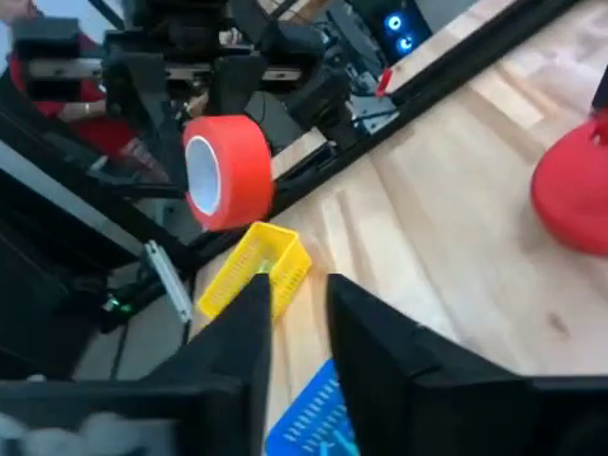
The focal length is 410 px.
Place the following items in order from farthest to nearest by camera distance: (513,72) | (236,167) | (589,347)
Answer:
(513,72) → (589,347) → (236,167)

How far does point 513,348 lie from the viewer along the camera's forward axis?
1.135 feet

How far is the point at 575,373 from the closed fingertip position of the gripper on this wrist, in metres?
0.29

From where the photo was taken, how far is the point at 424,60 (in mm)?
685

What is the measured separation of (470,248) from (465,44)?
357mm

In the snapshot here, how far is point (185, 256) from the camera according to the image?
2.442 ft

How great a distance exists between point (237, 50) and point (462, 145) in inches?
13.95

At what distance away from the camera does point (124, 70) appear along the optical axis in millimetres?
225

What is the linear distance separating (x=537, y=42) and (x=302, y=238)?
405 millimetres

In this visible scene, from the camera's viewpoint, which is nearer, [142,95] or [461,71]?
[142,95]

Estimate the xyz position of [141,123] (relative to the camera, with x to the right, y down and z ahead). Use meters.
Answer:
(-0.094, -0.060, 0.230)

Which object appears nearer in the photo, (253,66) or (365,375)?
(365,375)

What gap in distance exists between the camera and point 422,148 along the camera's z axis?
57.2 centimetres

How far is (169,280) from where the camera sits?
707mm

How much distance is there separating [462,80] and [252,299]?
605 mm

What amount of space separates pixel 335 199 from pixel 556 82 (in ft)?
0.99

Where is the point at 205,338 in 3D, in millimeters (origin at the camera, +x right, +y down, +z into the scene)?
(-17, 19, 69)

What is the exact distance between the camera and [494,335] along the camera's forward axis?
0.36m

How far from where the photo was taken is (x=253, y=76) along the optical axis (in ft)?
0.88

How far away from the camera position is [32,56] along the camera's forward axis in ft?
0.71

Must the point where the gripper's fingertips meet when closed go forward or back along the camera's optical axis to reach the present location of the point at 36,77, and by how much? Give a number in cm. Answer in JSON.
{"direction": "forward", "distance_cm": 11.7}

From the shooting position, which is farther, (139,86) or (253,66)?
(253,66)

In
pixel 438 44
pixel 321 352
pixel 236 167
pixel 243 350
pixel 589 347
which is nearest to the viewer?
pixel 243 350

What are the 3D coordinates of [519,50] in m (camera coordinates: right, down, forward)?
(0.285, -0.236, 0.570)

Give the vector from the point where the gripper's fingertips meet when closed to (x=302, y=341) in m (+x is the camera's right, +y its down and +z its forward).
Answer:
(-0.004, 0.117, 0.385)

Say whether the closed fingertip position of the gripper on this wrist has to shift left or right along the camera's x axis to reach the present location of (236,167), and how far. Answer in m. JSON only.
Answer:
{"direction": "left", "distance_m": 0.032}

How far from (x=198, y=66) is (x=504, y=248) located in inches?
12.59
